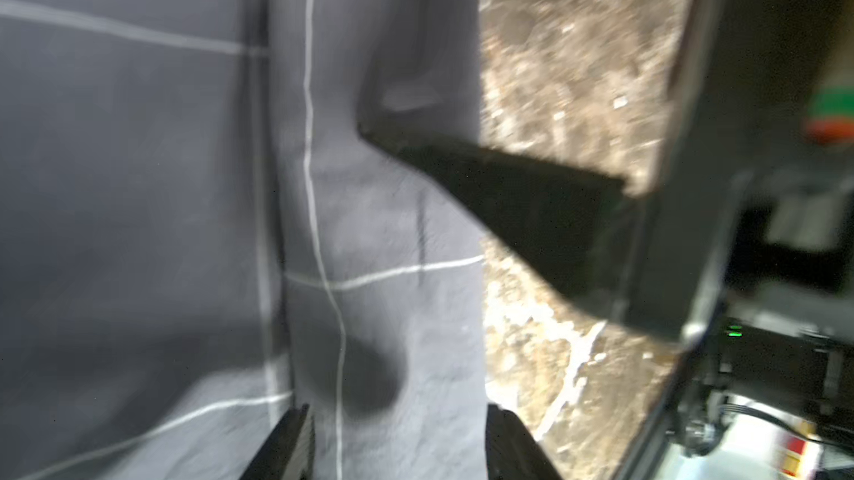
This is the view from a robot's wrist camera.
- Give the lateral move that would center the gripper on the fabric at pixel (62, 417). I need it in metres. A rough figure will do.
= left 0.09
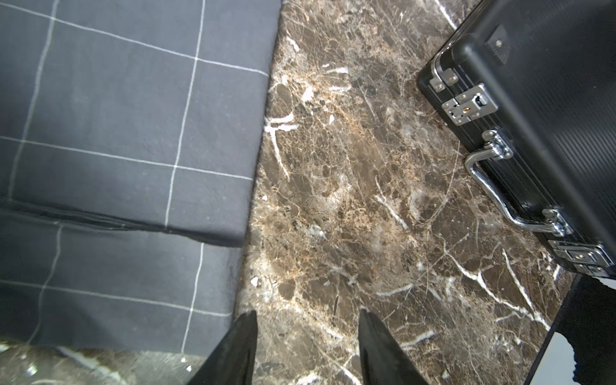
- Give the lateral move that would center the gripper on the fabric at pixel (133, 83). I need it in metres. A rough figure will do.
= left 0.14
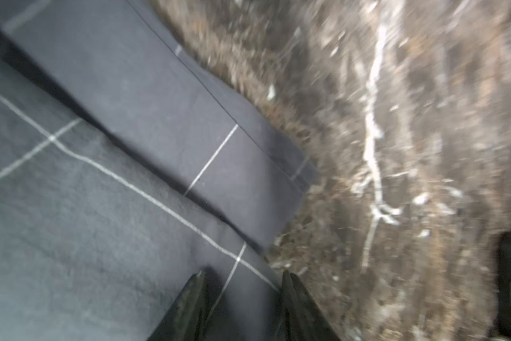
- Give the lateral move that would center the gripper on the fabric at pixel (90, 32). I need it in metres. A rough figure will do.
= left 0.07
